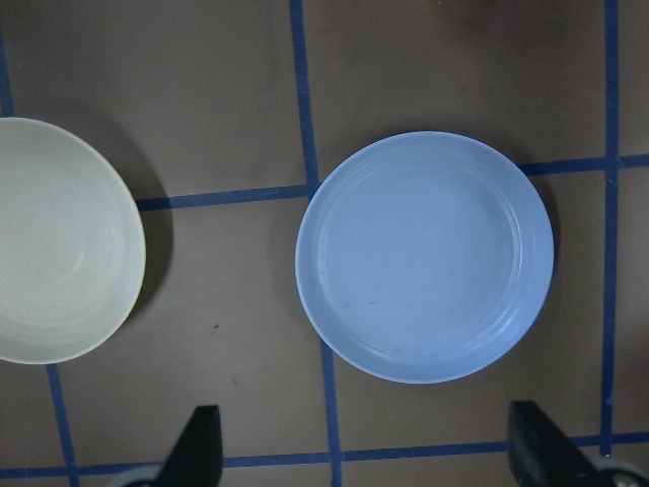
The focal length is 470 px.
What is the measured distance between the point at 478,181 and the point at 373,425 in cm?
22.9

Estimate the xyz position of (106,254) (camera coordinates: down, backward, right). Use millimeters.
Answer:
(9, -397, -185)

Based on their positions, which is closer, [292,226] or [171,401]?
[292,226]

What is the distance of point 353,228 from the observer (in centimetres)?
38.5

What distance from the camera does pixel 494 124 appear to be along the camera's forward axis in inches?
14.68

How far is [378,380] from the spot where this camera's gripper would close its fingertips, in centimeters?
26.1

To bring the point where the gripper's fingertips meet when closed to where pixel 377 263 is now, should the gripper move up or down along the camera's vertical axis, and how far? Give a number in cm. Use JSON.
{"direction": "up", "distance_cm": 4.1}

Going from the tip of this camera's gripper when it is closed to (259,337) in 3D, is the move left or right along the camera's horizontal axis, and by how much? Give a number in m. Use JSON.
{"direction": "left", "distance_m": 0.070}

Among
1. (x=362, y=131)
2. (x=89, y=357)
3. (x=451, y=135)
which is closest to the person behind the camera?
(x=451, y=135)

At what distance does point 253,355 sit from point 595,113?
1.124 ft

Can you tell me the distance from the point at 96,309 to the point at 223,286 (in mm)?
109

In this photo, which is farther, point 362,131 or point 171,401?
point 171,401

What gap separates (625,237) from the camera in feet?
1.253

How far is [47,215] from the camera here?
15.52 inches

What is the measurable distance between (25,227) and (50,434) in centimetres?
19.3

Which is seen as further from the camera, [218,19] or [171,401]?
[171,401]

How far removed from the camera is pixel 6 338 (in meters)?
0.404

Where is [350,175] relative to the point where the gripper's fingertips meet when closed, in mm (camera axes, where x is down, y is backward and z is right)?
(-111, -209, 7)

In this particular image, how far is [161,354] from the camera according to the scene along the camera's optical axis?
1.362ft

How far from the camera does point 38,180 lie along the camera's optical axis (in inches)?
15.32

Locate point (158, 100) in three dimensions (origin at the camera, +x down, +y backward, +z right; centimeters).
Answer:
(-11.5, -38.1, -13.5)

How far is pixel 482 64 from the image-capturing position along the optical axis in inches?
14.39

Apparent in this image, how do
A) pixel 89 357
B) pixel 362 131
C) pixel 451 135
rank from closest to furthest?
1. pixel 451 135
2. pixel 362 131
3. pixel 89 357

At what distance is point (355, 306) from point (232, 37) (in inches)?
9.37

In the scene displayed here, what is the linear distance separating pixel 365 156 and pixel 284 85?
87 millimetres

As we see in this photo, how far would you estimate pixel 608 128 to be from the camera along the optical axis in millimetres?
369

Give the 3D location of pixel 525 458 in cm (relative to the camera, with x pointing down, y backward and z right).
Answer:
(6.1, -13.4, 5.7)
